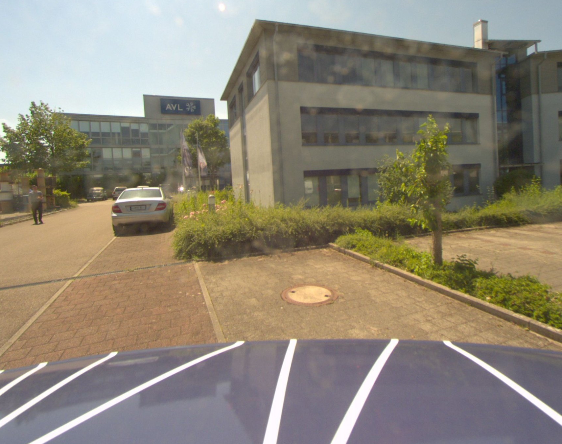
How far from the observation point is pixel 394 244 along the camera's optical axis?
7.25 metres

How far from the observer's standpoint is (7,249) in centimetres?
902

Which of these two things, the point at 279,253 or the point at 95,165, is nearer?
the point at 279,253

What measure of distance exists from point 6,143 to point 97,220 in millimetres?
24696

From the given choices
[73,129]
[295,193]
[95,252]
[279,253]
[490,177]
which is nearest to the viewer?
[279,253]

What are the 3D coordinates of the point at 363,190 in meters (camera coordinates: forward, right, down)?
(16.08, 4.56, -1.73)

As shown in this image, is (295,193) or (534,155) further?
(534,155)

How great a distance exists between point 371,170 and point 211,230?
11.8 metres

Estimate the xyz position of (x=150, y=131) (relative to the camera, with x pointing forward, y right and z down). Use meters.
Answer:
(43.59, -18.99, -13.36)

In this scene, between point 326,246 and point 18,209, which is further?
point 18,209

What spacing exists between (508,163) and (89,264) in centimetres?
2439

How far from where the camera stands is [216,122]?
125 feet

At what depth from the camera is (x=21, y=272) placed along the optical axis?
633 centimetres

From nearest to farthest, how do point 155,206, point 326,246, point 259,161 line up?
point 326,246
point 155,206
point 259,161

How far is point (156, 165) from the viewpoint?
1816 inches

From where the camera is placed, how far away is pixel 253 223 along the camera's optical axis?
6987mm

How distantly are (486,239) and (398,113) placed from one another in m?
10.8

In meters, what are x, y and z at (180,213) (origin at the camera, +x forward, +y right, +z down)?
(11.72, -3.84, -0.34)

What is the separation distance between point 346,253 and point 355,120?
457 inches

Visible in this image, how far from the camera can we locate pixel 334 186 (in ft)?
51.1

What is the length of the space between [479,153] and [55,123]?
39.0 m

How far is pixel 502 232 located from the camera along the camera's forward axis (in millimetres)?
8392

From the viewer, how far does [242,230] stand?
21.0 feet
